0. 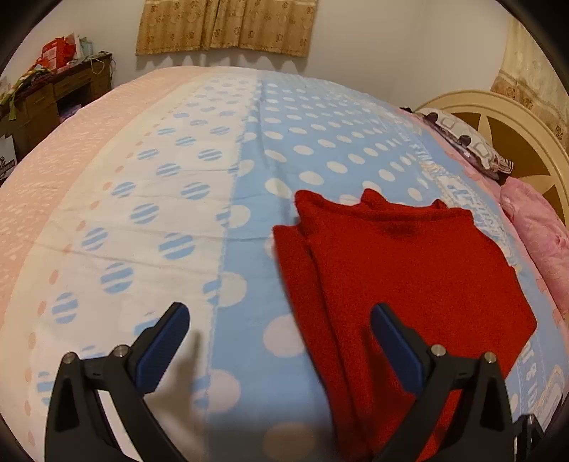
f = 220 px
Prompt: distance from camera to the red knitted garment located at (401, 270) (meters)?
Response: 0.176

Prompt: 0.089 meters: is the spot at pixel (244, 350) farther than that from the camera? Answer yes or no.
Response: yes

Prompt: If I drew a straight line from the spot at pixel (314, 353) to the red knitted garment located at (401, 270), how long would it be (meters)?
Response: 0.115

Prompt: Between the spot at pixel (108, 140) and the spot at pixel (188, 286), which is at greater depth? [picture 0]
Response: spot at pixel (108, 140)

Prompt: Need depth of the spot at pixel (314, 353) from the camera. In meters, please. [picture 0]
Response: 0.120

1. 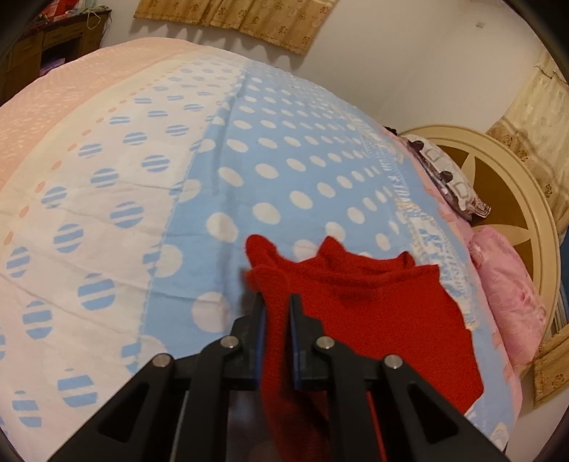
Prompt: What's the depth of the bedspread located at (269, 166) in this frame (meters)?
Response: 0.277

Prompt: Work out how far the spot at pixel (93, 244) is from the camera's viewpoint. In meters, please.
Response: 0.121

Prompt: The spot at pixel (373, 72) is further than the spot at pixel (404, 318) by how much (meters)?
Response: 1.325

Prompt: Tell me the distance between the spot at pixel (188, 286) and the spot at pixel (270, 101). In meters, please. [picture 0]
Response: 0.463

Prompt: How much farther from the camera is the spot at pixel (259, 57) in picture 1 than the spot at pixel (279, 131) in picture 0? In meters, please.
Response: 1.107

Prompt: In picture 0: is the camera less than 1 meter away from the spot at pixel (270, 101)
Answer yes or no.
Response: yes

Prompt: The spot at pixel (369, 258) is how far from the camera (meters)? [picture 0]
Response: 0.175

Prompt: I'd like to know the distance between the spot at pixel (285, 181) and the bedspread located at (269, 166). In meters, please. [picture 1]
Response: 0.028

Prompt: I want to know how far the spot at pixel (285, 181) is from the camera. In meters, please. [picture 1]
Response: 0.275

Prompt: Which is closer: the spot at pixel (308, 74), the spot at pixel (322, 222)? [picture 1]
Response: spot at pixel (322, 222)

